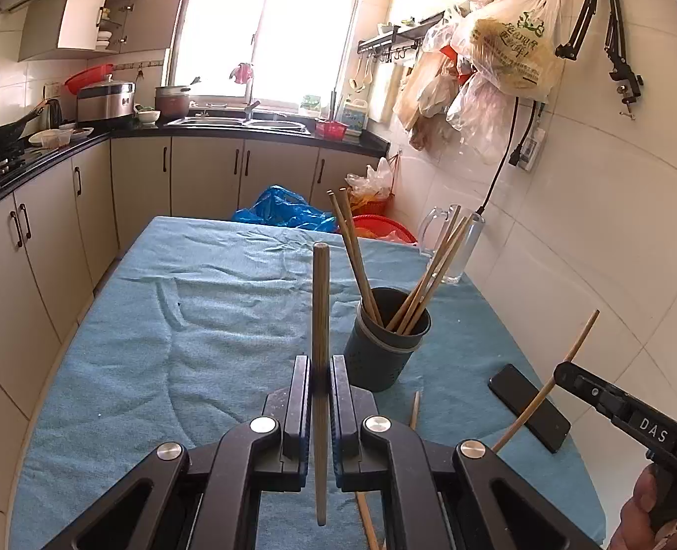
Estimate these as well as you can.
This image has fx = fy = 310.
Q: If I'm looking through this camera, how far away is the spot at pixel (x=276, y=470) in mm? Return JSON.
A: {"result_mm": 60}
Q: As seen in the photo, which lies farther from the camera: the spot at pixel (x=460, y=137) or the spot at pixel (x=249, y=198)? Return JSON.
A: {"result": "spot at pixel (x=249, y=198)"}
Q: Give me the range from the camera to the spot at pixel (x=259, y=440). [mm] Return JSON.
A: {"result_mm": 66}
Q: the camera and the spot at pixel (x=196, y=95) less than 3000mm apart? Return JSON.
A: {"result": true}
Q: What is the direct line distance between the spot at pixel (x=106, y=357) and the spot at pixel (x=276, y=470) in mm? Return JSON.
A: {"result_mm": 336}
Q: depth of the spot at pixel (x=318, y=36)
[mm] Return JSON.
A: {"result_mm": 1552}
